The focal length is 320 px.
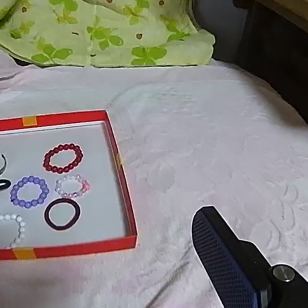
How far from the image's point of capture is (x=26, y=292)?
12.85 inches

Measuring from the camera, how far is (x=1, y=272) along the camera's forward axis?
1.109 feet

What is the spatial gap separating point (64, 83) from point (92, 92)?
83 mm

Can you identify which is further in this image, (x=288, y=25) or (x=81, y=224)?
(x=288, y=25)

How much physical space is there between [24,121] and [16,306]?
1.081 ft

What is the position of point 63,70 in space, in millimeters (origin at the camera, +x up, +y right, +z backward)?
(209, -222, -747)

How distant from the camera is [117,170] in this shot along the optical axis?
47.7 cm

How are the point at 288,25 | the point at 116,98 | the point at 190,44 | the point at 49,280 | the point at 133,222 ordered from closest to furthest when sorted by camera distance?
the point at 49,280, the point at 133,222, the point at 116,98, the point at 190,44, the point at 288,25

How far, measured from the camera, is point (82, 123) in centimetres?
55.9

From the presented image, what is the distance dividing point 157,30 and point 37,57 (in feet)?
1.187

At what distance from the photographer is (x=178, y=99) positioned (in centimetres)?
68.2

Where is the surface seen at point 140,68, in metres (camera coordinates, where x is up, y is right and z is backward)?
(0.214, -0.032, -0.780)

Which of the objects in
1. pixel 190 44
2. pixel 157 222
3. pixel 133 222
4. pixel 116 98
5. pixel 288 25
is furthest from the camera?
pixel 288 25

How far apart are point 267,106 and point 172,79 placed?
23.8 cm

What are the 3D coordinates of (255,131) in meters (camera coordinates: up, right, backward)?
(0.040, 0.208, -0.618)

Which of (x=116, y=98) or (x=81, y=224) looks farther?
(x=116, y=98)

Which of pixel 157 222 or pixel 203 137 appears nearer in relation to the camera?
pixel 157 222

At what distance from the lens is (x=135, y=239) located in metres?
0.380

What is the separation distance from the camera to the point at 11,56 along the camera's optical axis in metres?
0.748

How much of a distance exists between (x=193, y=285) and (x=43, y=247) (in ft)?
0.610

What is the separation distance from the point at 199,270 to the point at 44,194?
0.239m

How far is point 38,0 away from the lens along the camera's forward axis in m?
0.843

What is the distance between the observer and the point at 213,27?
1134 millimetres
